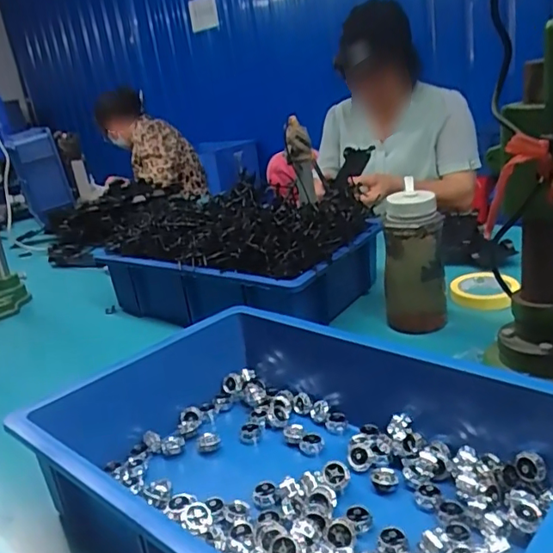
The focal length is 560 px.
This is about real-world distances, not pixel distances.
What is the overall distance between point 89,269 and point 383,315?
88.1 centimetres

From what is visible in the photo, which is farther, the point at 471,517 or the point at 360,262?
the point at 360,262

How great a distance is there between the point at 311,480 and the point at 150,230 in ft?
2.41

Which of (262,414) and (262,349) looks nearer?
(262,414)

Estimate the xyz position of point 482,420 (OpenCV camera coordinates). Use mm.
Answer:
(201, 140, 544)

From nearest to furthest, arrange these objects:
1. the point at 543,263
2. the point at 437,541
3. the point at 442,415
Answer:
the point at 437,541, the point at 442,415, the point at 543,263

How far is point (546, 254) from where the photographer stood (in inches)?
24.40

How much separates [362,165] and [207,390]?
1.07m

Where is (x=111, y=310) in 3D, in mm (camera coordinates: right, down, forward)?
(-344, 70, 1159)

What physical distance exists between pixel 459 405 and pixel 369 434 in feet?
0.33

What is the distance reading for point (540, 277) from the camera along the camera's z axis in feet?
2.10

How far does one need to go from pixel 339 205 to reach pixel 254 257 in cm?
23.1

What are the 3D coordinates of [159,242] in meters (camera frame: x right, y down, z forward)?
(-0.233, -0.067, 1.106)

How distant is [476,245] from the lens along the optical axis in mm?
1105

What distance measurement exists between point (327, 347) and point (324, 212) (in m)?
0.39

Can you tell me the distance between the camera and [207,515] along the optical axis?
0.49 metres

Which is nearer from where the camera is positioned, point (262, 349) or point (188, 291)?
point (262, 349)

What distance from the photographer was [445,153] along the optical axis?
1.69 meters

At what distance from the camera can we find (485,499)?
1.566 ft

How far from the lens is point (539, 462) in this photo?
0.49 meters

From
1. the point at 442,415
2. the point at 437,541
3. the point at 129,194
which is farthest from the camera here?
the point at 129,194

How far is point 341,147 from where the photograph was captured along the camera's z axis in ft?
5.90

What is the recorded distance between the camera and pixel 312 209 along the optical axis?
981mm
